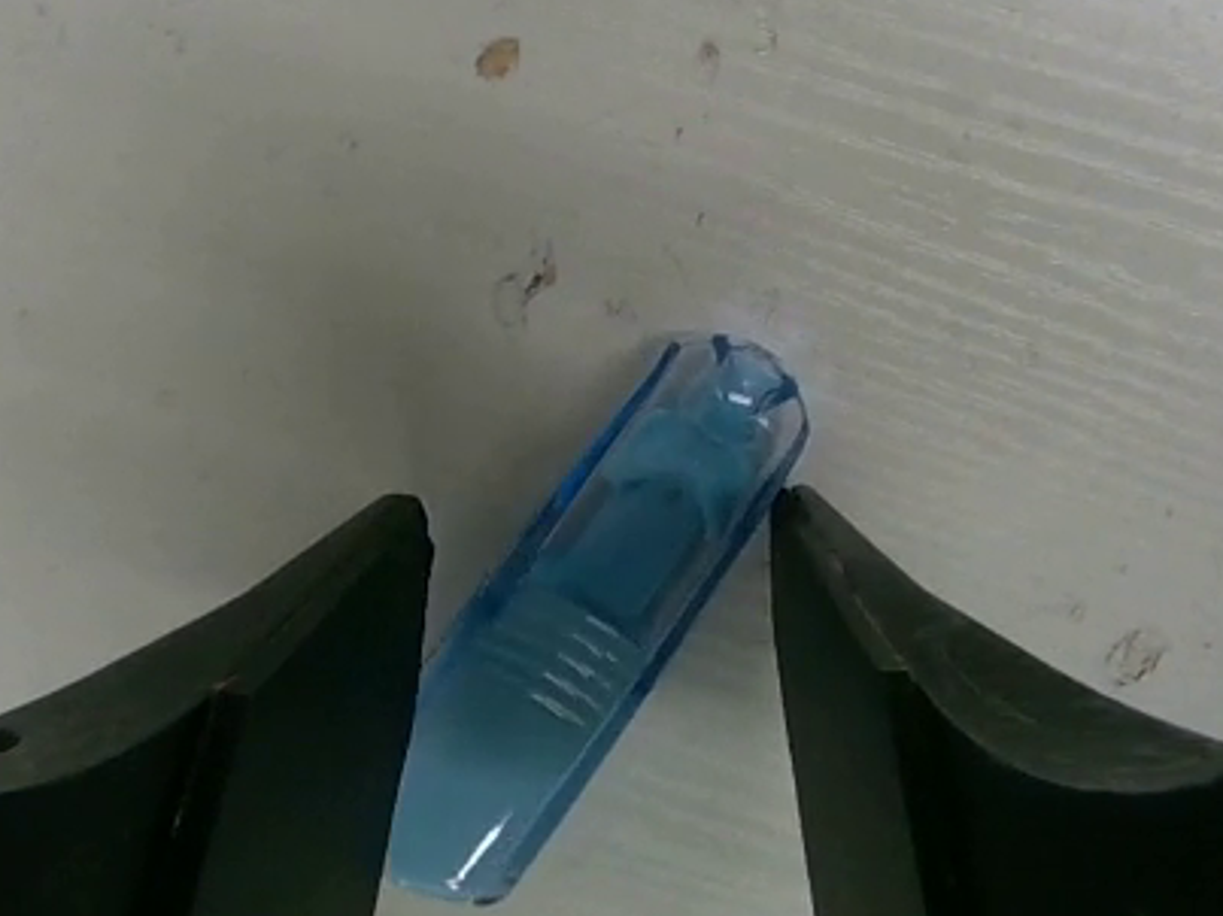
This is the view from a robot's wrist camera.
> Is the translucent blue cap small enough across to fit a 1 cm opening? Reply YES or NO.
NO
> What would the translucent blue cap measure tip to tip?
Roughly 8.1 cm.
